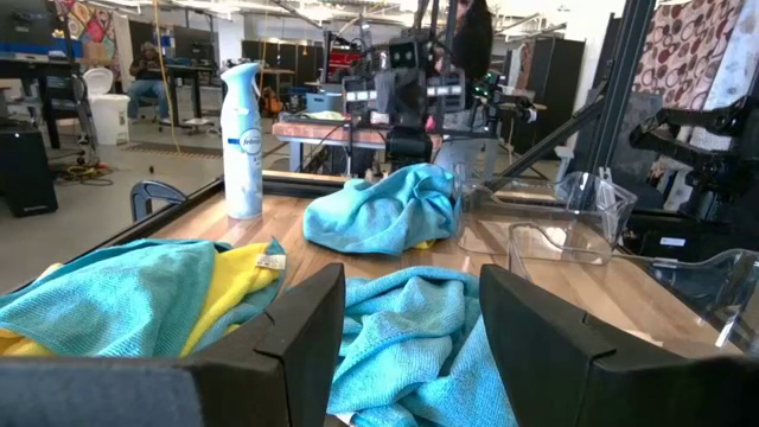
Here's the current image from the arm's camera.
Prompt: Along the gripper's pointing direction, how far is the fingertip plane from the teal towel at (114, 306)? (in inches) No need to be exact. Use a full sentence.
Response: Counting only the direction the gripper points, the teal towel at (114, 306) is ahead of the jaw tips by 6 in.

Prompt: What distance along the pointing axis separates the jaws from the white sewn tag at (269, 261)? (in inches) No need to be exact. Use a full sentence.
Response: Along the gripper's pointing direction, the white sewn tag at (269, 261) lies ahead of the fingertips by 11 in.

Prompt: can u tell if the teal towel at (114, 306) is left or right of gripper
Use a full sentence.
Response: To center on the teal towel at (114, 306), the arm must translate left.

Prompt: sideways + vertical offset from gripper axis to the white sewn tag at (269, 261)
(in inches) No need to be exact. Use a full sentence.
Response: The alignment correction needed for the white sewn tag at (269, 261) in the end effector's frame is 5 in left and 5 in down.

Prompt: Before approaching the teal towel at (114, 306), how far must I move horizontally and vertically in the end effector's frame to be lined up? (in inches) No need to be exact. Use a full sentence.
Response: Aligning the claw with the teal towel at (114, 306) in the gripper's own frame takes 8 in left and 4 in down.

